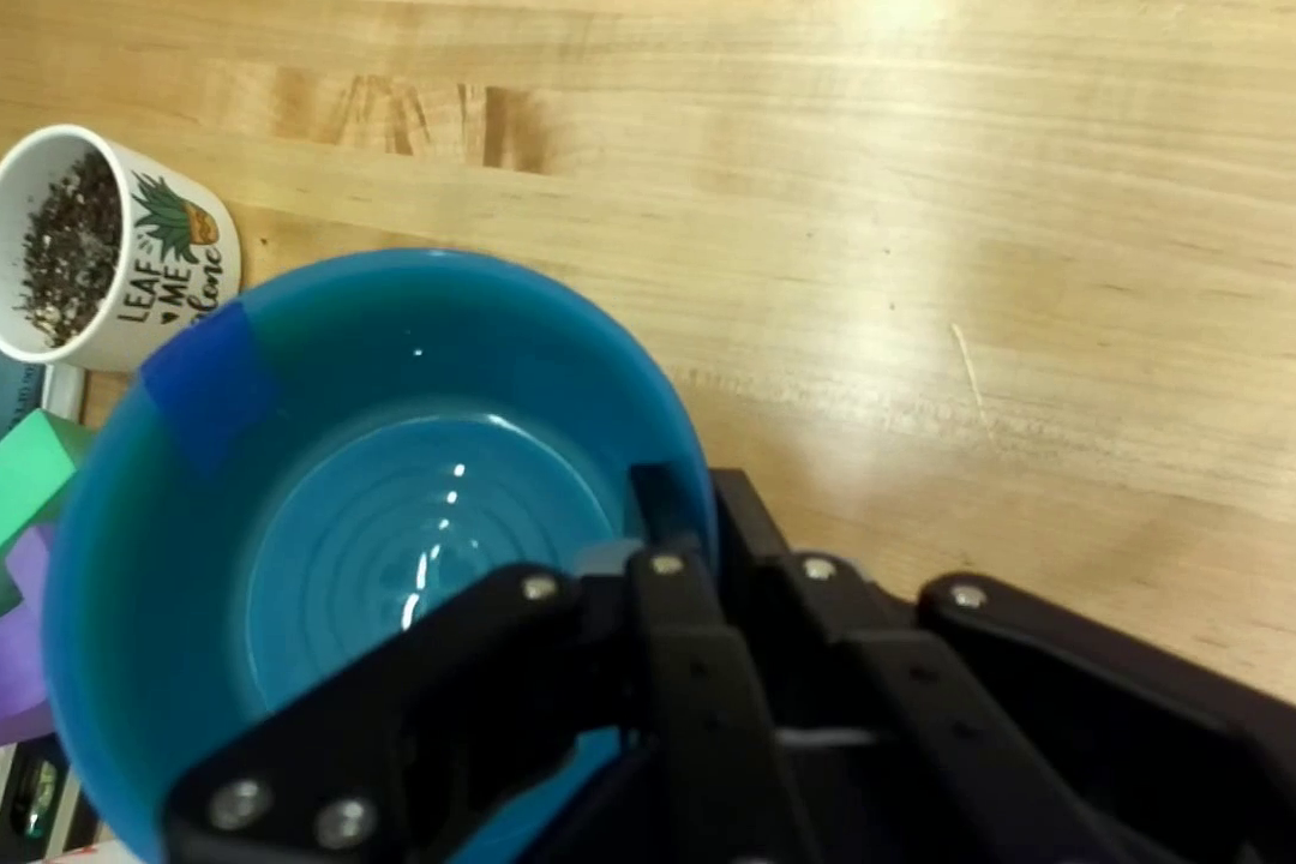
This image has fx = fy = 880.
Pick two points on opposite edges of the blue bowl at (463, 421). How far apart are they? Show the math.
True size ≈ 12.0 cm
Edges: (45, 665), (629, 336)
Apparent size = √((629 - 45)² + (665 - 336)²) = 670 px
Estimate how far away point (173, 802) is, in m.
0.080
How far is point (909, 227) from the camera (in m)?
0.236
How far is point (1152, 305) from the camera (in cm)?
21.2
